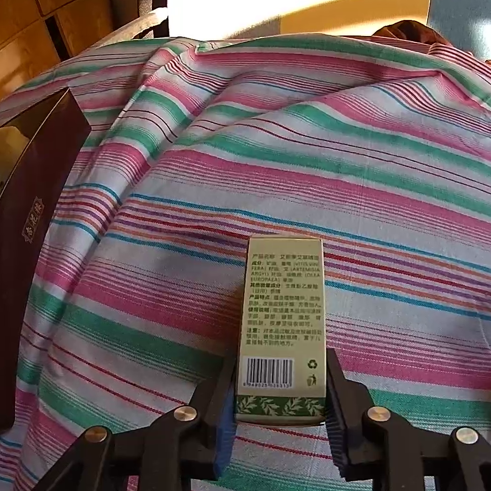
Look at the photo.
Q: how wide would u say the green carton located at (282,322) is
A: 2.9 cm
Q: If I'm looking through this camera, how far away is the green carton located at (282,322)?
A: 10.1 cm
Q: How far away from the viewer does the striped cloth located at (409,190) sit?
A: 17.2 cm
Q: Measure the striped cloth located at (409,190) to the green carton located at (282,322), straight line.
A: 12.8 cm
